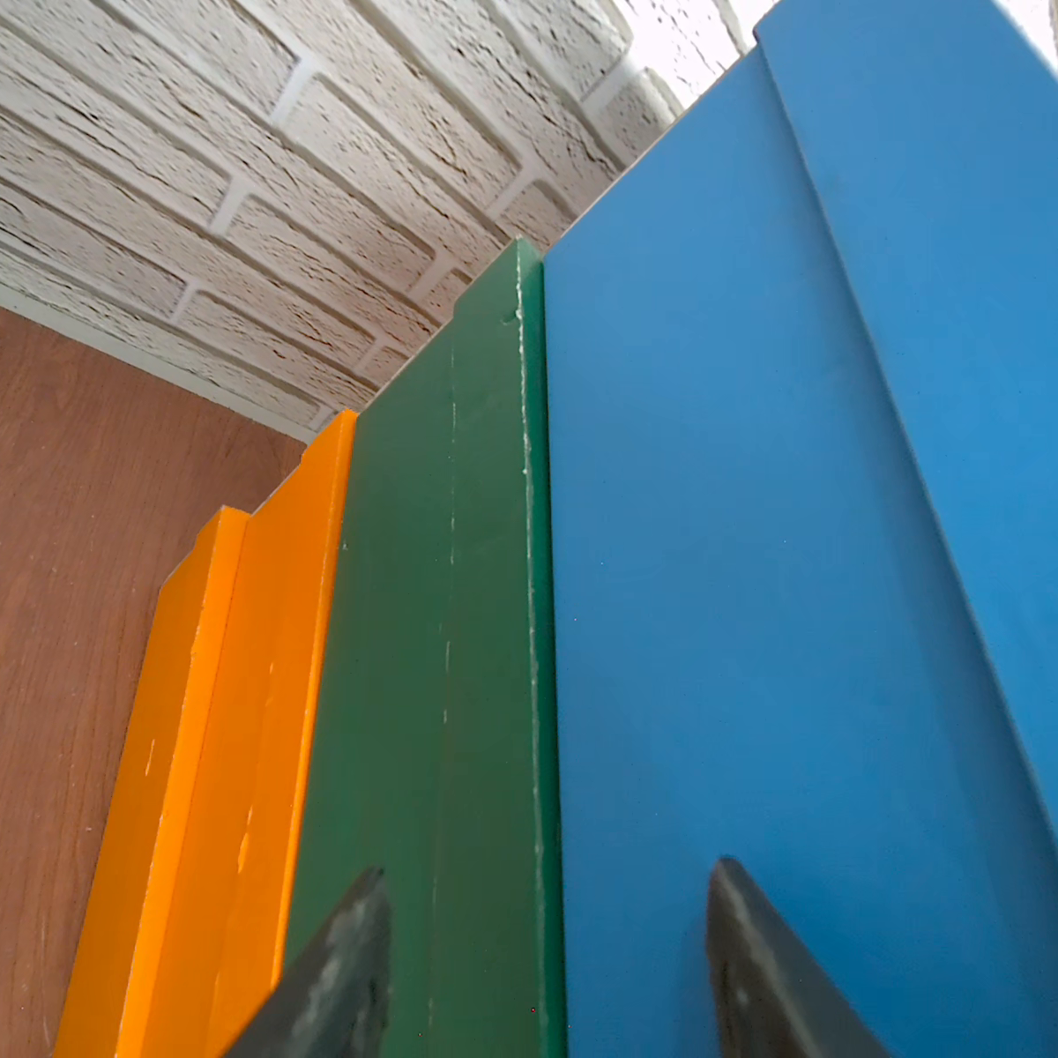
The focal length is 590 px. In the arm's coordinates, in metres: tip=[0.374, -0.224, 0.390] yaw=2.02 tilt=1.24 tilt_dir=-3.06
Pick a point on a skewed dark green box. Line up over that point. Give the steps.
Skewed dark green box: at (435, 799)
Spot straight below the gripper: (40, 951)
Gap right in the image ≈ 0.019 m
Gap up in the image ≈ 0.023 m
Image right, in the arm's axes = (cos(yaw), sin(yaw)) = (cos(2.02), sin(2.02)) = (-0.434, 0.901)
Image up, in the arm's axes = (-sin(yaw), cos(yaw)) = (-0.901, -0.434)
Move = gap right × image right + gap up × image up = 0.019 × (-0.434, 0.901) + 0.023 × (-0.901, -0.434) = (-0.029, 0.007) m
Goal = tip + move = (0.374, -0.224) + (-0.029, 0.007) = (0.345, -0.217) m
Distance to move = √((-0.029)² + 0.007²) = 0.030 m
Already lined up (within 0.02 m)? 0.030 ≥ 0.02, so no
